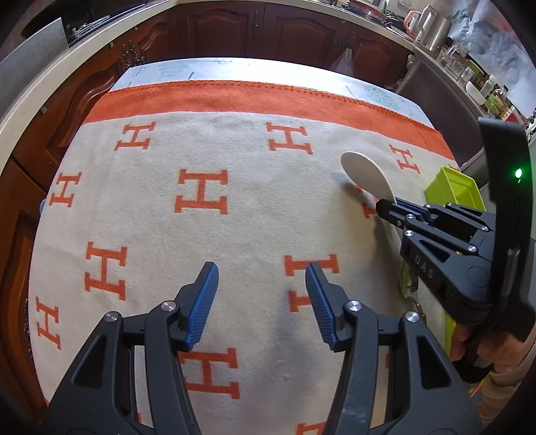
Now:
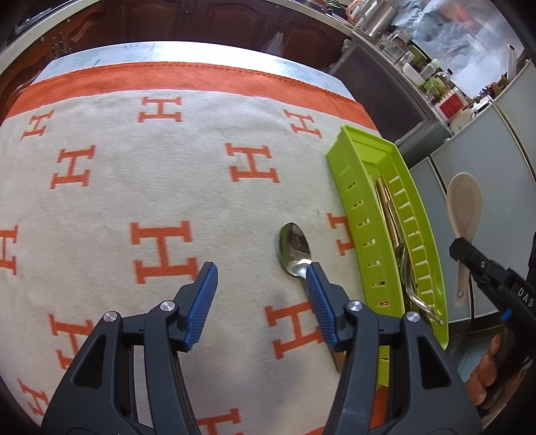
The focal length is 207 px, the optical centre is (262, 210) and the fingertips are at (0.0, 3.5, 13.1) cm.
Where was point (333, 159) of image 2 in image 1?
[431, 196]
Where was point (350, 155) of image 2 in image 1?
[448, 196]
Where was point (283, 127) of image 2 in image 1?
[392, 163]
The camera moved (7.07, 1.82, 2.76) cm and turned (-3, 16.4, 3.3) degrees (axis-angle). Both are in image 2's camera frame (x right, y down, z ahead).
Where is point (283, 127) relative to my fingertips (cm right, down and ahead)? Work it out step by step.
Same point in image 1: (392, 163)
Lens distortion: too large to triangulate
Depth: about 23.1 cm
Right of the camera: about 2.5 cm
Down from the camera: about -9.9 cm
Offset = (right, down, depth) - fingertips = (2.5, -9.9, 23.1) - (0.0, 3.5, 13.1) = (2.5, -13.4, 10.0) cm
Between the fingers? no
